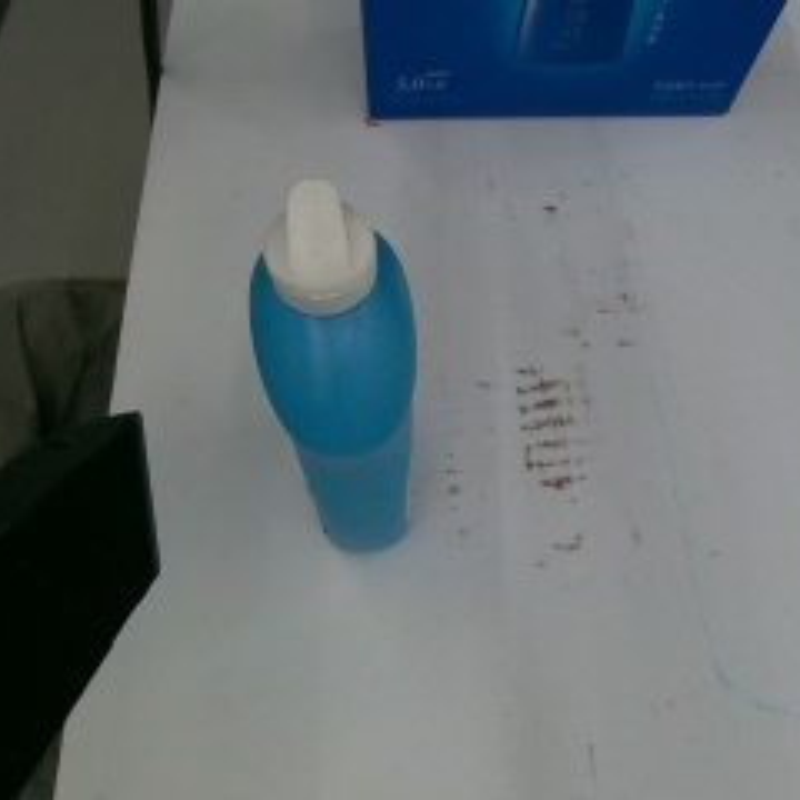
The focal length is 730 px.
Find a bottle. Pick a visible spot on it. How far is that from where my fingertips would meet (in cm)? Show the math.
Where the fingertips would meet: pixel (479, 441), depth: about 11.2 cm
Bottle: pixel (331, 308), depth: about 21.5 cm
Forward = object depth - fingertip depth = 21.5 - 11.2 = 10.3 cm
Right of the fingertips: about -3.6 cm
Down from the fingertips: about -3.3 cm
Distance = sqrt(forward^2 + right^2 + down^2) = sqrt(10.3^2 + (-3.6)^2 + (-3.3)^2) = 11.4 cm
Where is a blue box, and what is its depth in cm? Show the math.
Location: (465, 58)
Edge pixels: (368, 60), (751, 60)
Apparent span = 751 - 368 = 383 px
Actual span: about 24.1 cm
Distance = focal length * actual span / apparent span = 730 * 24.1 / 383 = 45.9 cm
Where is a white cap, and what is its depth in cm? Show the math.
Location: (318, 255)
Edge pixels: (284, 217), (358, 298)
Apparent span = sqrt((358 - 284)^2 + (298 - 217)^2) = 110 px
Actual span: about 3.1 cm
Distance = focal length * actual span / apparent span = 730 * 3.1 / 110 = 20.6 cm
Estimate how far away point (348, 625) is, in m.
0.347
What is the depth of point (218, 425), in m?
0.391
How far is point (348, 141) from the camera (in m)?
0.478
